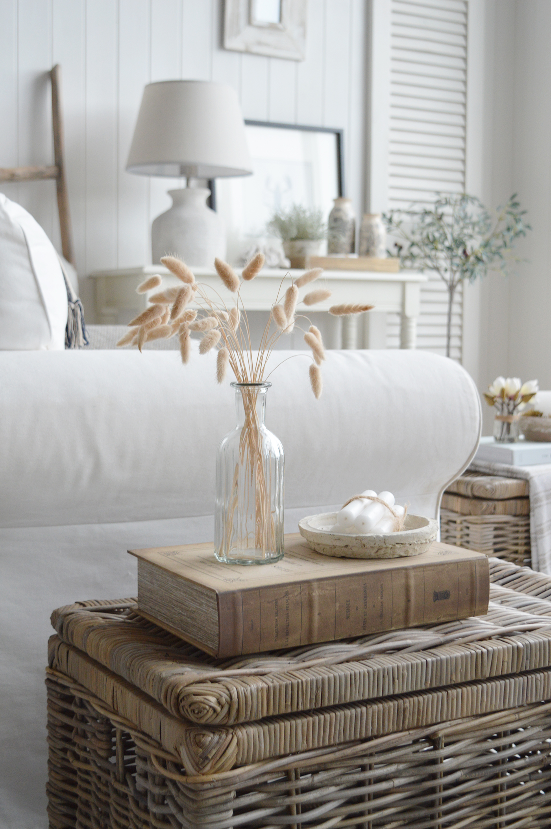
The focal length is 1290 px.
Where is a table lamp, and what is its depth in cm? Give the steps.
Pixel: (189, 153)
Edge pixels: (189, 80), (189, 263)
Apparent size = 263 − 80 = 183 px
Actual size ≈ 45.2 cm
Depth = focal length × actual size ÷ apparent size = 1290 × 45.2 ÷ 183 = 318.6 cm
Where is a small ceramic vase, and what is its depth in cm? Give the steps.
Pixel: (341, 227)
Edge pixels: (340, 253), (343, 197)
Apparent size = √((343 − 340)² + (253 − 197)²) = 56 px
Actual size ≈ 16.0 cm
Depth = focal length × actual size ÷ apparent size = 1290 × 16.0 ÷ 56 = 368.6 cm
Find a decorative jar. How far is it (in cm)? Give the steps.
Pixel: (249, 485)
Edge pixels: (248, 563), (251, 384)
Apparent size = √((251 − 248)² + (563 − 384)²) = 179 px
Actual size ≈ 20.0 cm
Depth = focal length × actual size ÷ apparent size = 1290 × 20.0 ÷ 179 = 144.1 cm
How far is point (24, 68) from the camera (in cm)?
334.5
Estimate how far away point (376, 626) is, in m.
1.41
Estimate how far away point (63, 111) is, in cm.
341.7
